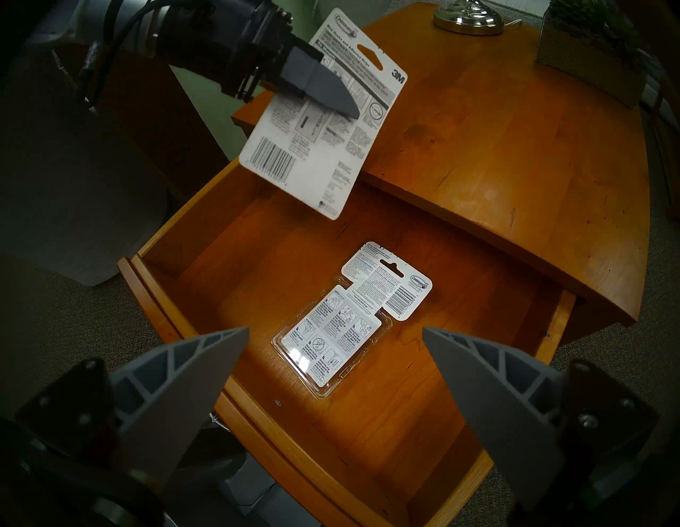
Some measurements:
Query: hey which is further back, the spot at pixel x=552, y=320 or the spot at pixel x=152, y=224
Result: spot at pixel x=152, y=224
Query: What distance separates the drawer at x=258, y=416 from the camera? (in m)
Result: 0.207
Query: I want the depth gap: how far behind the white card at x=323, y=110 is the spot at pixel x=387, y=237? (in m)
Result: 0.139
